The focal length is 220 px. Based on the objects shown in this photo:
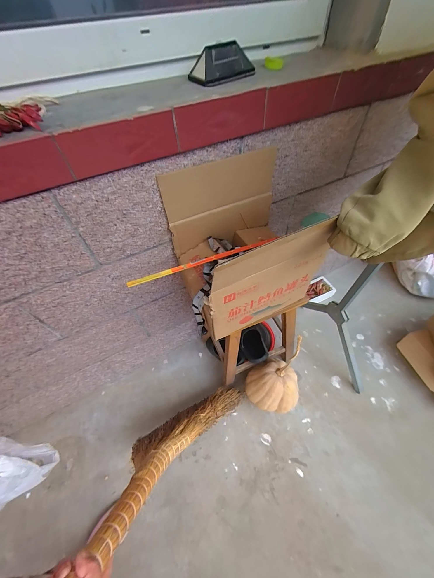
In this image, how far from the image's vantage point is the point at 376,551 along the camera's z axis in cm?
63.9

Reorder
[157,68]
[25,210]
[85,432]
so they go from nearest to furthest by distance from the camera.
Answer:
1. [25,210]
2. [157,68]
3. [85,432]

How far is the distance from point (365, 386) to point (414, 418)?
18.3 cm

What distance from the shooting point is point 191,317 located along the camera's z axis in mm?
904

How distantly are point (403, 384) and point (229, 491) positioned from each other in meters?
0.790

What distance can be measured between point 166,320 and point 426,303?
4.165 feet

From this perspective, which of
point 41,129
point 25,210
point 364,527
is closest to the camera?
point 41,129

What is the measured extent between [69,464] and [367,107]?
4.799 feet

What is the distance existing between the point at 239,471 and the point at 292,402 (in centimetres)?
30.7

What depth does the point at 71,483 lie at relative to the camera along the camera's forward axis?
0.776m

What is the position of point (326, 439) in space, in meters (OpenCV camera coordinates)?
(0.402, 0.551, 0.821)

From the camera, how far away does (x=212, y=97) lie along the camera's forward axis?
0.408 metres

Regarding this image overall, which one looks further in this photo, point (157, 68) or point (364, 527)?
point (364, 527)

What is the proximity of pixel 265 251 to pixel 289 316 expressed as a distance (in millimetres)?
491

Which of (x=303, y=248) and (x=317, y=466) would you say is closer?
(x=303, y=248)

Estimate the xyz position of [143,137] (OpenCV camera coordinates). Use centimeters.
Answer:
(-13.0, -26.7, 39.5)

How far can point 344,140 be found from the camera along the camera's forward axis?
2.049 feet

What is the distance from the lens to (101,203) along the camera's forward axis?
454 millimetres

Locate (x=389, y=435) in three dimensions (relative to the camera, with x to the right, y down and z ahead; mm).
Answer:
(614, 523, 798)

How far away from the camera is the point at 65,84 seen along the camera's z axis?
418 millimetres

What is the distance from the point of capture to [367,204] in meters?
0.355

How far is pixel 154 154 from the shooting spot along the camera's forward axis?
1.409ft
